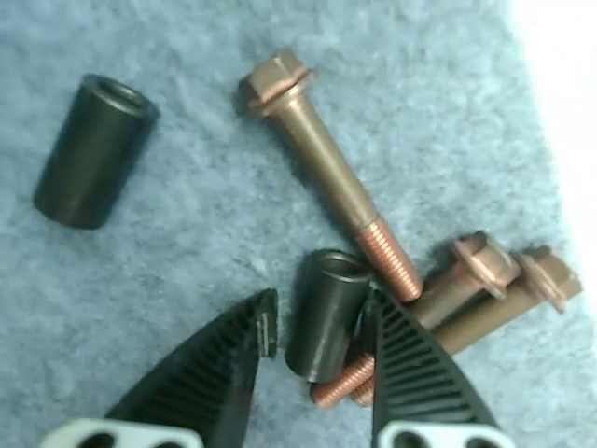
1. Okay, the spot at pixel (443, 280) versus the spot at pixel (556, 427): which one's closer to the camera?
The spot at pixel (443, 280)
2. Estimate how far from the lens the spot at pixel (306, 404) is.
14.0 cm
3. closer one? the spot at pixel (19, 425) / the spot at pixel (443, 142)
The spot at pixel (443, 142)
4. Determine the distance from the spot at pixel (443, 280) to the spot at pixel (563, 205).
4.0 cm
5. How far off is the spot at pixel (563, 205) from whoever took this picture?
11.8 cm
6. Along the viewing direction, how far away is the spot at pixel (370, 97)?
10.7 cm
